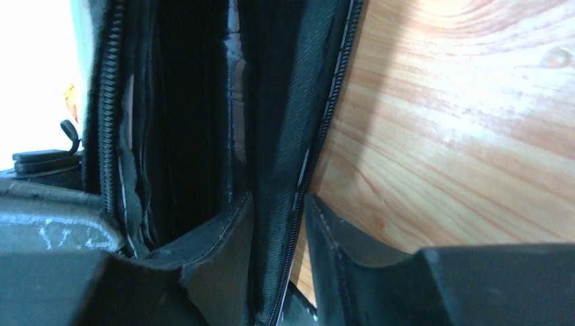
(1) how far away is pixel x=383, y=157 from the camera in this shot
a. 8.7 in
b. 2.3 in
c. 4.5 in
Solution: c
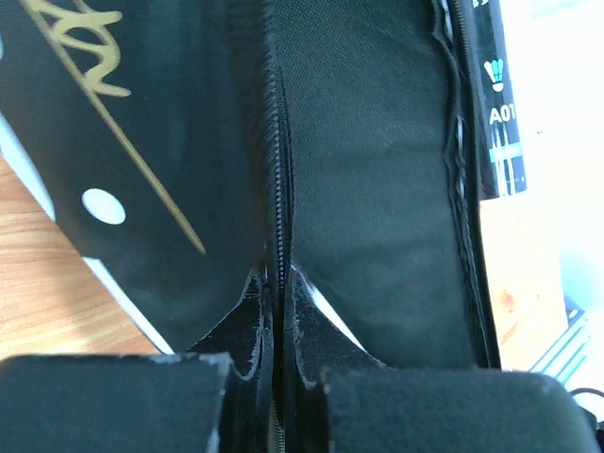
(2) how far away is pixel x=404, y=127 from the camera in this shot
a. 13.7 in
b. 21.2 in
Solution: a
